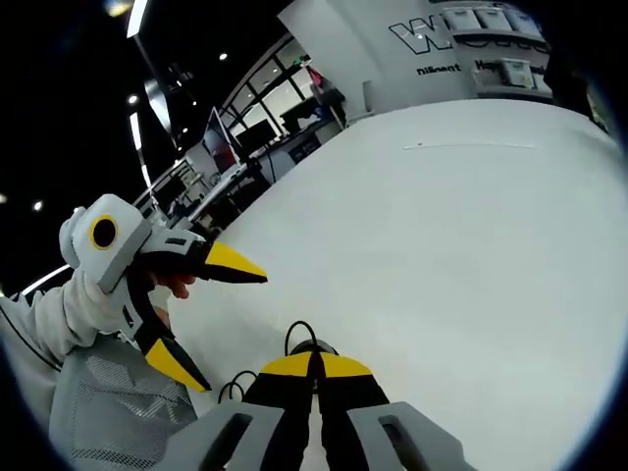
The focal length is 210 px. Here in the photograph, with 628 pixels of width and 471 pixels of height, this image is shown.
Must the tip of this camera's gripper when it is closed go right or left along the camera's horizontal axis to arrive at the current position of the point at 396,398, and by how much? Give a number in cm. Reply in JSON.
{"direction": "right", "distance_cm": 4.9}

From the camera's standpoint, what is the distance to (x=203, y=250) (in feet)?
0.461

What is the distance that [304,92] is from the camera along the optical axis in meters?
2.647

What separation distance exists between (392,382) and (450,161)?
0.323m

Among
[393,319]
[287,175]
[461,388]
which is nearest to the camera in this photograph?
[461,388]

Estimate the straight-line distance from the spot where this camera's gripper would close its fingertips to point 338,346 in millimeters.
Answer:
37

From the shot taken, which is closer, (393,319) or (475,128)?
(393,319)

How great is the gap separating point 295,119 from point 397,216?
104.20 inches

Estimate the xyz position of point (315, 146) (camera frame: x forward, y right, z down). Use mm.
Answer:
(2030, -11, -1115)

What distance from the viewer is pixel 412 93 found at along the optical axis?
52.90 inches

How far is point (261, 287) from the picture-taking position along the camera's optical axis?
0.889 ft

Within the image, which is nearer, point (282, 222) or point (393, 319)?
point (393, 319)

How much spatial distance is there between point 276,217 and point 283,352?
31.0 cm

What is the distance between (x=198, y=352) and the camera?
23.3cm

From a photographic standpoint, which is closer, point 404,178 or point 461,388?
point 461,388

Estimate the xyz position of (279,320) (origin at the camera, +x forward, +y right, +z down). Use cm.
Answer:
(21.0, -4.0, 7.4)

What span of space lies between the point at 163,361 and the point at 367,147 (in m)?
0.582

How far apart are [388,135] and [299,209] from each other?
0.359 metres

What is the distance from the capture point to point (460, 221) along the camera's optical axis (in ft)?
0.583

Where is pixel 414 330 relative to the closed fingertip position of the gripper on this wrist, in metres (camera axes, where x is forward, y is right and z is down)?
(0.008, 0.069, -0.003)

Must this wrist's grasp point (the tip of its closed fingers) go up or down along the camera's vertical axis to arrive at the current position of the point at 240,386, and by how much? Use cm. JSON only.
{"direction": "down", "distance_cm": 7.4}

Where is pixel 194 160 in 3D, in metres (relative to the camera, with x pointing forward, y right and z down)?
(3.690, -2.679, -1.987)

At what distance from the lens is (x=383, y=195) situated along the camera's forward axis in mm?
286

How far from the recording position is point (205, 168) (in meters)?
3.766

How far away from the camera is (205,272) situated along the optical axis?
0.137m

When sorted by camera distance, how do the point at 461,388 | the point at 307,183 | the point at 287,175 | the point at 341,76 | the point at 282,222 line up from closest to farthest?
the point at 461,388, the point at 282,222, the point at 307,183, the point at 287,175, the point at 341,76

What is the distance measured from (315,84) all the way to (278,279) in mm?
2488
